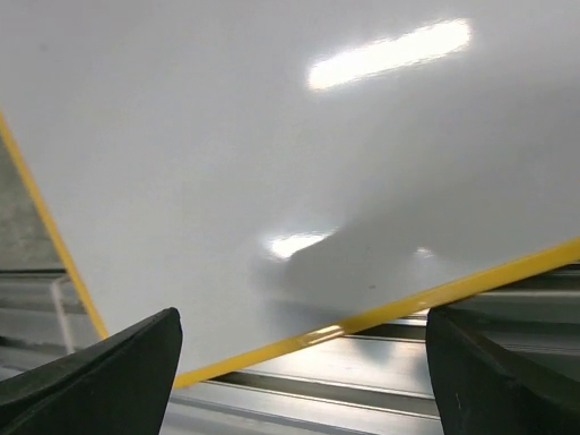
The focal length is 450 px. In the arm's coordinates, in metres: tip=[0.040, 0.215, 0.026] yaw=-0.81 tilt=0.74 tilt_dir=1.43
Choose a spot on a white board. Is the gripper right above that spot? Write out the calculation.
White board: at (290, 170)
Going straight down, the gripper lands at: (332, 302)
Offset right in the picture ≈ -0.020 m
Offset up in the picture ≈ 0.048 m
Picture right, in the arm's axes = (cos(yaw), sin(yaw)) = (cos(-0.81), sin(-0.81)) = (0.689, -0.724)
Picture up, in the arm's axes = (-sin(yaw), cos(yaw)) = (0.724, 0.689)
Move = offset right × picture right + offset up × picture up = -0.020 × (0.689, -0.724) + 0.048 × (0.724, 0.689) = (0.021, 0.048) m
New position = tip + move = (0.040, 0.215) + (0.021, 0.048) = (0.061, 0.263) m
Distance to move = √(0.021² + 0.048²) = 0.052 m
Lined up (within 0.02 m)? 0.052 ≥ 0.02, so no
